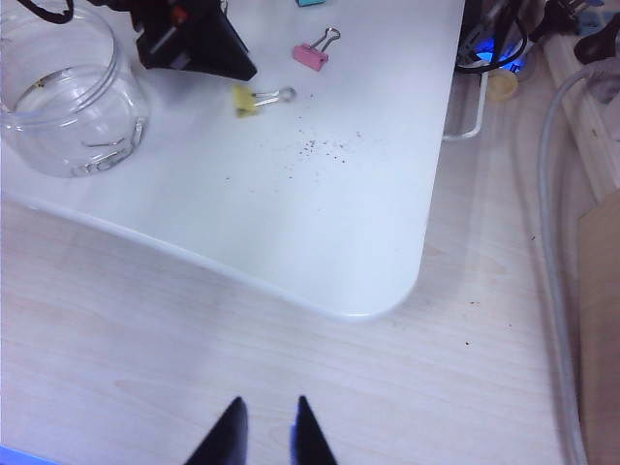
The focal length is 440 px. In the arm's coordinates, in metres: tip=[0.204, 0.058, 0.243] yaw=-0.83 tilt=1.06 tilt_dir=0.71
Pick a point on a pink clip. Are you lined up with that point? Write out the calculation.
Pink clip: pixel (313, 56)
Going straight down, the gripper lands at: (288, 452)
Error right in the picture ~ 0.007 m
Error up in the picture ~ 0.288 m
Picture right, in the arm's axes = (cos(yaw), sin(yaw)) = (cos(-0.83), sin(-0.83)) = (0.675, -0.738)
Picture up, in the arm's axes = (-sin(yaw), cos(yaw)) = (0.738, 0.675)
Move = error right * picture right + error up * picture up = 0.007 * (0.675, -0.738) + 0.288 * (0.738, 0.675) = (0.217, 0.189) m
New position = tip + move = (0.204, 0.058) + (0.217, 0.189) = (0.421, 0.247) m
Length of the move = sqrt(0.217**2 + 0.189**2) = 0.288 m
Lined up (within 0.02 m)? 0.288 >= 0.02, so no
